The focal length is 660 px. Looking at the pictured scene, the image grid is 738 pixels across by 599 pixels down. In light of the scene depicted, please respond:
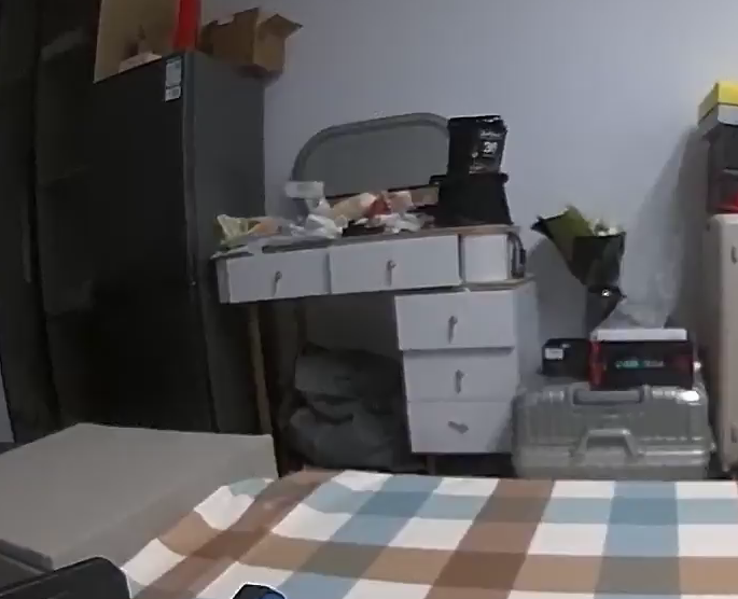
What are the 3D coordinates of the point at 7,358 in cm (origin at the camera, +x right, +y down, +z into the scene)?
(-167.4, 18.5, 269.3)

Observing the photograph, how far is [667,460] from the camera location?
4.489 ft

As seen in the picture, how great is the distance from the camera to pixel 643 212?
199.9cm

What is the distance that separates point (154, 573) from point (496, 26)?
6.771 ft

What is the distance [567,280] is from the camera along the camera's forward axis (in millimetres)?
2057

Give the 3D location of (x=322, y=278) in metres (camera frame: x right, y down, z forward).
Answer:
(-0.137, -0.062, 1.943)

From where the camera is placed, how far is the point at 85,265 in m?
2.356

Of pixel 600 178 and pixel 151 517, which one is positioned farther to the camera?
pixel 600 178

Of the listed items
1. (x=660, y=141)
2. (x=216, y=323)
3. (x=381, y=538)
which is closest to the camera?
(x=381, y=538)

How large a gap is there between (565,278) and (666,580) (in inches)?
67.33

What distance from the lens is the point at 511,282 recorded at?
181.4cm

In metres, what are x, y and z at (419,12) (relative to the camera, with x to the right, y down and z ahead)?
(0.120, -1.031, 2.244)

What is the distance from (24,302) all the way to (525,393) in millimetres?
2170

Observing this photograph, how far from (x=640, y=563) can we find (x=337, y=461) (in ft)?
5.386

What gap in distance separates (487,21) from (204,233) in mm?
1172

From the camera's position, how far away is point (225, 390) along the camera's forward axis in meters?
2.199

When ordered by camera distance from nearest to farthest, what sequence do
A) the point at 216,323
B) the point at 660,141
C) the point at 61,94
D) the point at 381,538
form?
the point at 381,538 → the point at 660,141 → the point at 216,323 → the point at 61,94

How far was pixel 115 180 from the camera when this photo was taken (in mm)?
2233

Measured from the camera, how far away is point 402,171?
7.355ft

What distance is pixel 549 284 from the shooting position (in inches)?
81.98

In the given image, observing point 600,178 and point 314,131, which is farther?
point 314,131

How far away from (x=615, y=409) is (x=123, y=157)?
181.2cm

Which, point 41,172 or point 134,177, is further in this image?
point 41,172
